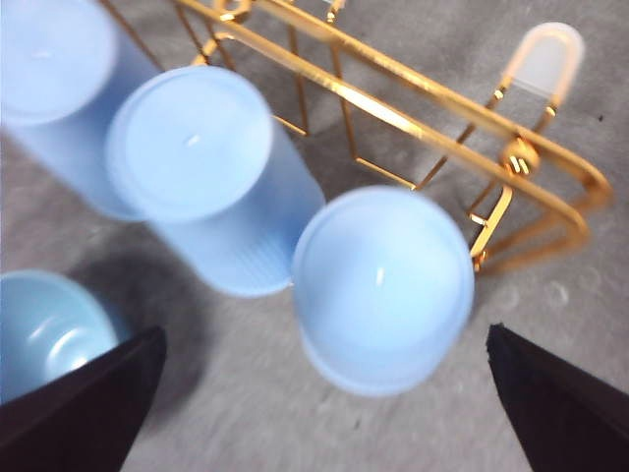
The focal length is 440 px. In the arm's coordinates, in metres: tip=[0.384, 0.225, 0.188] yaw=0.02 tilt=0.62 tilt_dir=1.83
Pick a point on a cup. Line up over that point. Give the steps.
Cup: at (383, 274)
Going straight down, the gripper lands at: (332, 340)
Offset right in the image ≈ 0.015 m
Offset up in the image ≈ 0.020 m
Image right, in the arm's axes = (cos(yaw), sin(yaw)) = (cos(0.02), sin(0.02)) = (1.000, 0.020)
Image up, in the arm's axes = (-sin(yaw), cos(yaw)) = (-0.020, 1.000)
Move = offset right · image right + offset up · image up = 0.015 · (1.000, 0.020) + 0.020 · (-0.020, 1.000) = (0.015, 0.020) m
New position = tip + move = (0.384, 0.225) + (0.015, 0.020) = (0.399, 0.245) m
Length of the move = √(0.015² + 0.020²) = 0.025 m
Already lined up (within 0.02 m)? 0.025 ≥ 0.02, so no
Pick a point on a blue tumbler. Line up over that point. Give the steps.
Blue tumbler: at (201, 159)
Going straight down, the gripper lands at: (332, 340)
Offset right in the image ≈ -0.044 m
Offset up in the image ≈ 0.058 m
Image right, in the arm's axes = (cos(yaw), sin(yaw)) = (cos(0.02), sin(0.02)) = (1.000, 0.020)
Image up, in the arm's axes = (-sin(yaw), cos(yaw)) = (-0.020, 1.000)
Move = offset right · image right + offset up · image up = -0.044 · (1.000, 0.020) + 0.058 · (-0.020, 1.000) = (-0.045, 0.057) m
New position = tip + move = (0.384, 0.225) + (-0.045, 0.057) = (0.339, 0.282) m
Length of the move = √((-0.045)² + 0.057²) = 0.073 m
Already lined up (within 0.02 m)? 0.073 ≥ 0.02, so no
